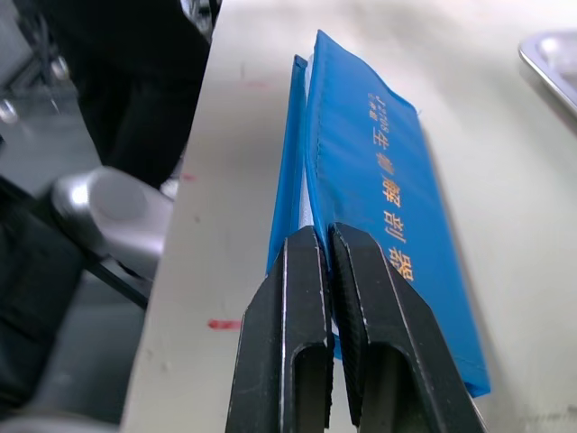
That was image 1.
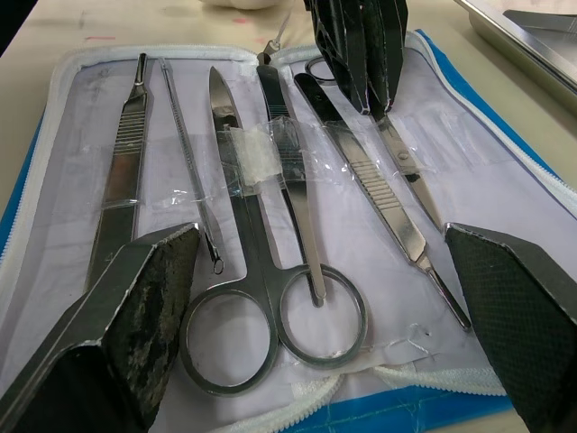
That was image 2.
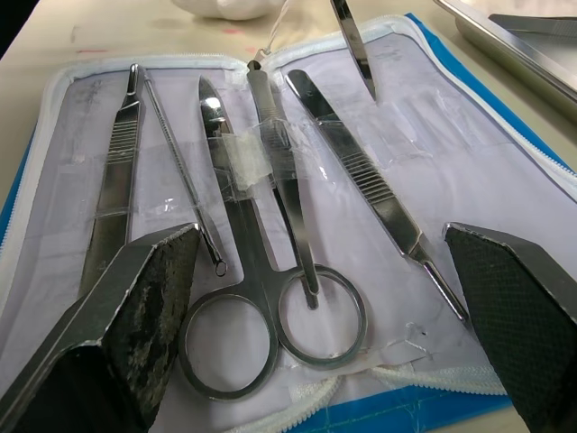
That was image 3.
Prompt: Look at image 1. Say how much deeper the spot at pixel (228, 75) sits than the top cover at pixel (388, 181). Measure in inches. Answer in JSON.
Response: {"value_in": 5.8}

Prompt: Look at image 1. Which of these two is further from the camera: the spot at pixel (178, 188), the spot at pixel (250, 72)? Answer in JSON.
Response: {"value": "spot at pixel (250, 72)"}

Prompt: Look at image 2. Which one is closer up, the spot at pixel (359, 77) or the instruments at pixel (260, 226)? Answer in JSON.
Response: {"value": "instruments at pixel (260, 226)"}

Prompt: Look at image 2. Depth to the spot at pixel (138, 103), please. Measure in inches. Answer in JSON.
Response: {"value_in": 5.4}

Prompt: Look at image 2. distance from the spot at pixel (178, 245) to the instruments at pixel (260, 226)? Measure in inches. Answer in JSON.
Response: {"value_in": 1.2}

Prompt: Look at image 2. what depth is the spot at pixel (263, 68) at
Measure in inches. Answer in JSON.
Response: {"value_in": 6.2}

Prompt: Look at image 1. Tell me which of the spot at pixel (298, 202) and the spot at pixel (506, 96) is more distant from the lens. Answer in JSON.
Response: {"value": "spot at pixel (506, 96)"}

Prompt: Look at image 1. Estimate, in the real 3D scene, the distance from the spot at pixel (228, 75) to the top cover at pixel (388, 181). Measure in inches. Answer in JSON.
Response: {"value_in": 7.9}

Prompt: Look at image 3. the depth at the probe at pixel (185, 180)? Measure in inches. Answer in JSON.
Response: {"value_in": 4.6}

